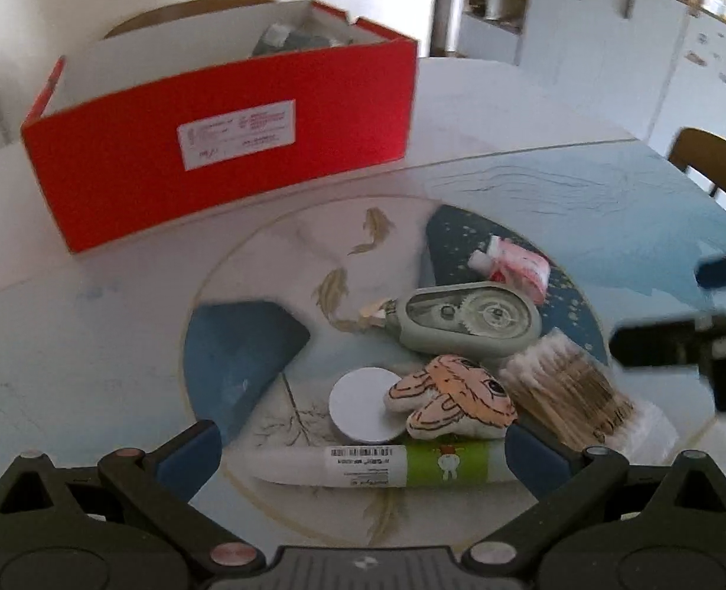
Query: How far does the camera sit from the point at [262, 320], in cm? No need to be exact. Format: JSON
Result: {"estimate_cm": 24}
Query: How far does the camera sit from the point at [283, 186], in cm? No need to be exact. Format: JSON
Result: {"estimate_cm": 33}
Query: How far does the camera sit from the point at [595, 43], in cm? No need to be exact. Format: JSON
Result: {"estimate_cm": 177}
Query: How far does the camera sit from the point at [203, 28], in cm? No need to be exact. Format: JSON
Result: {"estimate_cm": 37}
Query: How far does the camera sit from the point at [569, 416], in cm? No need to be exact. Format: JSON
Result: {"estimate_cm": 18}
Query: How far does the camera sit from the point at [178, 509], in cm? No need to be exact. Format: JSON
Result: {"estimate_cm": 7}
